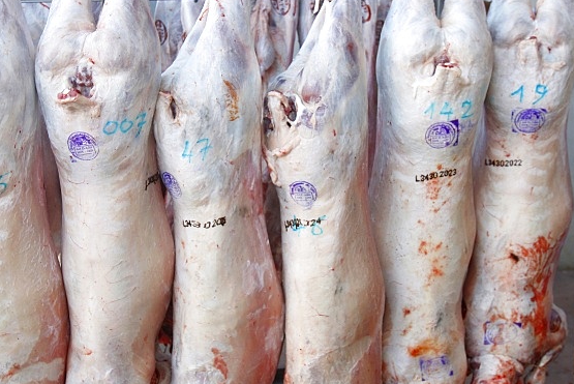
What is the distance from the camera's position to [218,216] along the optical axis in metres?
1.72

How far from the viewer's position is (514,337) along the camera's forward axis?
2140mm

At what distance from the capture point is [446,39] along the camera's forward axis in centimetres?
181

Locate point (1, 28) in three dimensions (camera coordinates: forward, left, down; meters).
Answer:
(1.54, 0.65, -0.37)

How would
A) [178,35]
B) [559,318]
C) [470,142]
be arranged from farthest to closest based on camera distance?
[178,35] → [559,318] → [470,142]

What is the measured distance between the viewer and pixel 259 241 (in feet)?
6.00

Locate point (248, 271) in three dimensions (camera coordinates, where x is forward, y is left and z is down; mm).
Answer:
(1803, 101, 208)

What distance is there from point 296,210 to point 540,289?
0.85 metres

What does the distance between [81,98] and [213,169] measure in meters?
0.35

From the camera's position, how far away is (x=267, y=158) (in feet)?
5.76

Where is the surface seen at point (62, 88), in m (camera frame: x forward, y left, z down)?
(1.52, 0.50, -0.23)

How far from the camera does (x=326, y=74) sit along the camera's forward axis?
1714 mm

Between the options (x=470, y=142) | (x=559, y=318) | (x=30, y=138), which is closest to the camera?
(x=30, y=138)

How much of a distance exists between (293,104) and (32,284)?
30.9 inches

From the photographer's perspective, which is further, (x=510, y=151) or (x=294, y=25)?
(x=294, y=25)

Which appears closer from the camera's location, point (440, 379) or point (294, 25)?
point (440, 379)

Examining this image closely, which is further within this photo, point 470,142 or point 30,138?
point 470,142

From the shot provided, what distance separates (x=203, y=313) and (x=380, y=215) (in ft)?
1.92

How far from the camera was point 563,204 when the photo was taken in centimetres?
209

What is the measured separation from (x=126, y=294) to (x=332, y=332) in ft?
1.82

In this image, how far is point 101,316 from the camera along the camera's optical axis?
173 centimetres

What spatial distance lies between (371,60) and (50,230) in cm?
129

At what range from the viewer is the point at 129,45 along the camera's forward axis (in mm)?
1549
